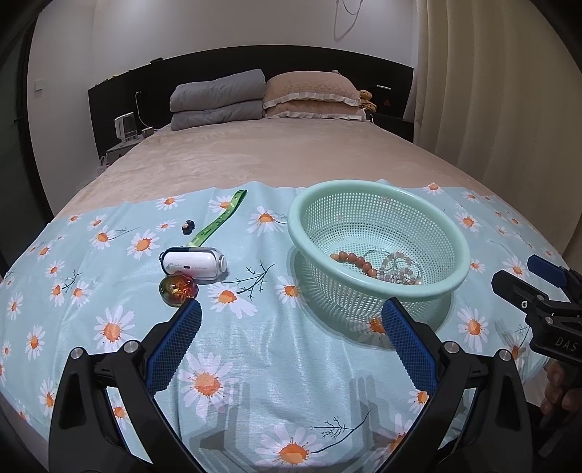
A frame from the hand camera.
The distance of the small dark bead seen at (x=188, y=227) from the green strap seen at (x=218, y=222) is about 5 cm.
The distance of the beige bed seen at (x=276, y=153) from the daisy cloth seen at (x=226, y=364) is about 57 cm.
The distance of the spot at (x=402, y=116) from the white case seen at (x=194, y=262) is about 216 cm.
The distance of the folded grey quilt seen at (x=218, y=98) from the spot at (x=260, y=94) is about 27 cm.
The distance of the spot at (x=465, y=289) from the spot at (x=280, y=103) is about 143 cm.
